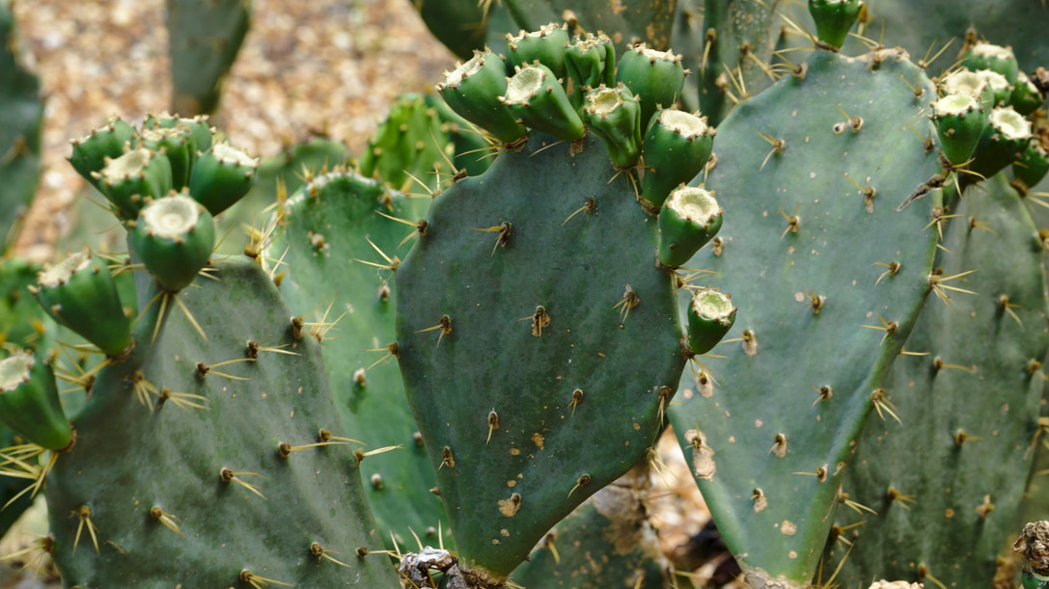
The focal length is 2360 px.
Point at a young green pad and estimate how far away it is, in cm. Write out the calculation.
Pixel: (809, 296)
Endpoints: (753, 564), (856, 59)
Size in pixels = sqrt((856 - 753)**2 + (564 - 59)**2) = 515 px
Physical size ~ 21.9 cm
Distance = focal length * physical size / size in pixels = 2360 * 21.9 / 515 = 100.4 cm
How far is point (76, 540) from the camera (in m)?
0.959
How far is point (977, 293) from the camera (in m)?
1.076
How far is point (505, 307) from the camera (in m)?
0.980
